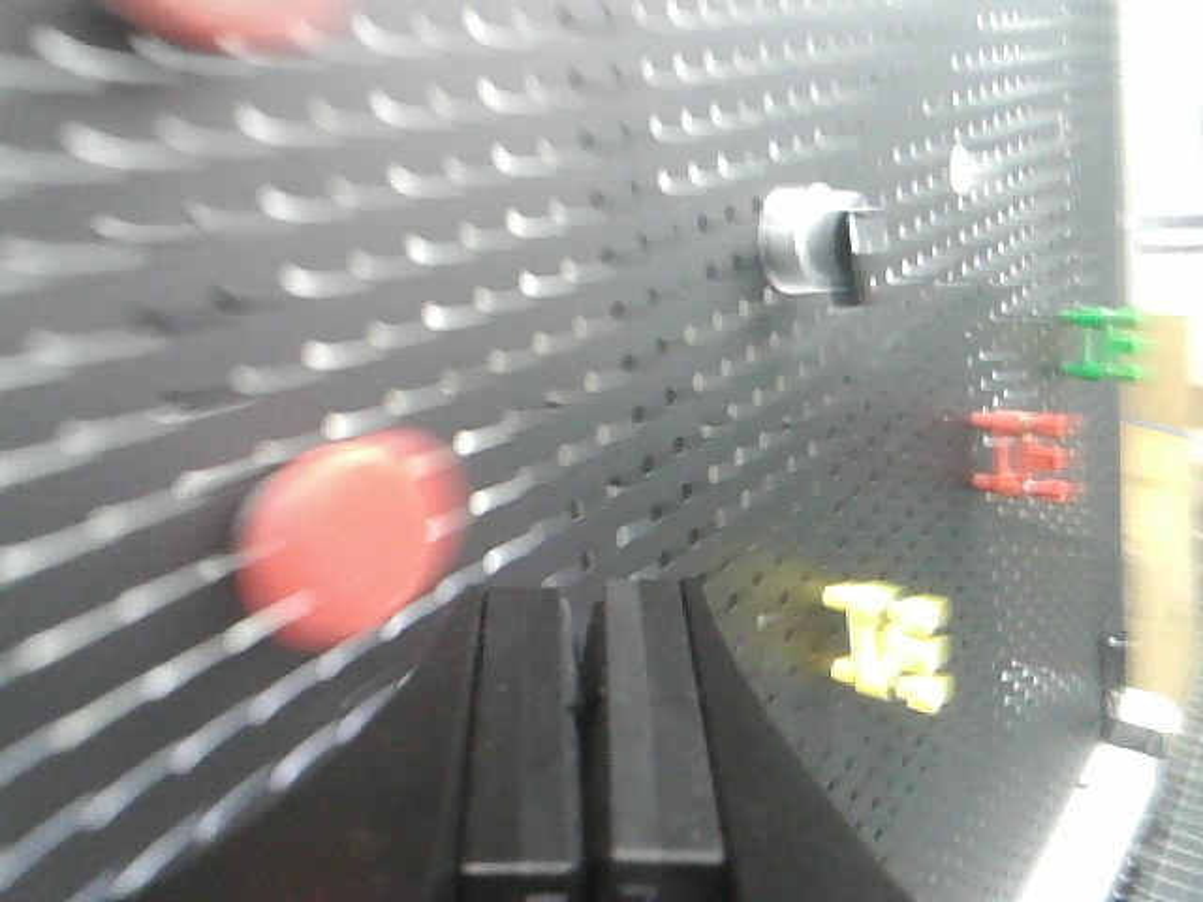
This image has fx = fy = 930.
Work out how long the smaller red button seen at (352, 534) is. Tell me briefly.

About 5.8 cm, I think.

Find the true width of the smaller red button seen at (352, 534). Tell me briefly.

Close to 3.8 cm.

